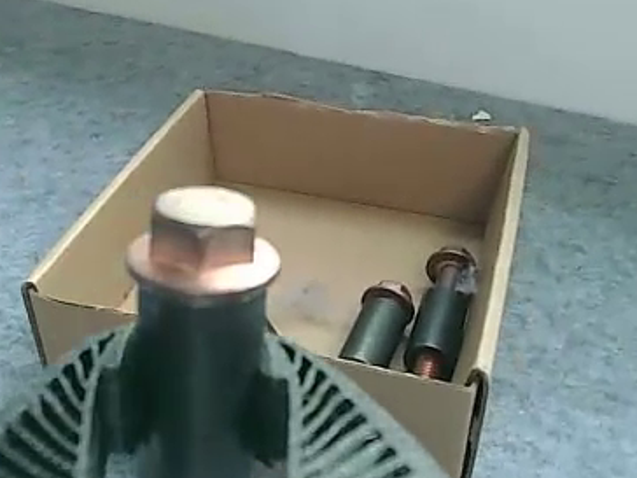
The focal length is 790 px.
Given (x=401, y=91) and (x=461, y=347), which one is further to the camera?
(x=401, y=91)

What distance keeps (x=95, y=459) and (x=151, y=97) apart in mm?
412

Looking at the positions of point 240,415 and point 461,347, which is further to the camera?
point 461,347

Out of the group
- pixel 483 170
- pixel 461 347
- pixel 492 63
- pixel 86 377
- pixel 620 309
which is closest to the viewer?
pixel 86 377

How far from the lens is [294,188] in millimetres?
383

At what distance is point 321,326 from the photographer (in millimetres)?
315

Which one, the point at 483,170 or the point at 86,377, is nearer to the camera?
the point at 86,377

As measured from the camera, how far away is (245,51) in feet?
1.767

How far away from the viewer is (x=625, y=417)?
284 millimetres

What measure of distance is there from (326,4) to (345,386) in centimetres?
43.3

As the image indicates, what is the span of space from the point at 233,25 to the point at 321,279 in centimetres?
27.8

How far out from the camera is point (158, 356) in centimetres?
11.0

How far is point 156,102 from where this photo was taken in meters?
0.478

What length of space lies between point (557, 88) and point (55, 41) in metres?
0.348

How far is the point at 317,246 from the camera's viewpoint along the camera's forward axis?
1.167ft

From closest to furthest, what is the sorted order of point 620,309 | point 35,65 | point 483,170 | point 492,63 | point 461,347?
point 461,347 → point 620,309 → point 483,170 → point 492,63 → point 35,65

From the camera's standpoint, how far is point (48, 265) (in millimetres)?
264

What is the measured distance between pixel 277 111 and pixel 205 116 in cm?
3.7

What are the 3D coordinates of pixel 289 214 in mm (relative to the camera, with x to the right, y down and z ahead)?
(-14, -12, 373)

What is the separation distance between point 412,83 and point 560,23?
9.2cm

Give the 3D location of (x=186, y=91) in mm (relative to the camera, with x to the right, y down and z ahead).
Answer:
(-83, -93, 488)

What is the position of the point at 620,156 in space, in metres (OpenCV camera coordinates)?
(0.156, -0.043, 0.425)

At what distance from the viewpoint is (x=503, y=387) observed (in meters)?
0.293
